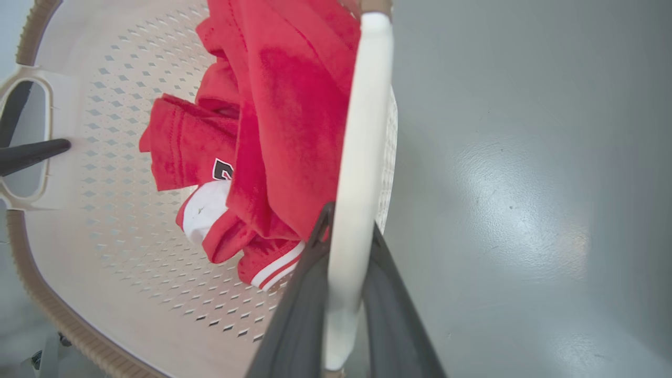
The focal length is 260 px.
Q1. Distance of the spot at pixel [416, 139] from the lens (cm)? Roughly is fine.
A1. 22

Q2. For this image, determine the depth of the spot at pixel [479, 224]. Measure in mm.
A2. 202

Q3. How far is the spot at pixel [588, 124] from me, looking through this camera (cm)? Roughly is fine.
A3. 17

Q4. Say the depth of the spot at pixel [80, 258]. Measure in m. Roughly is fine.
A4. 0.19

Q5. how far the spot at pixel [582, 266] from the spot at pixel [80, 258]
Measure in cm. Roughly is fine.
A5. 37

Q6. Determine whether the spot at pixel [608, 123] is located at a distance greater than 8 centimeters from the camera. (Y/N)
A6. Y.

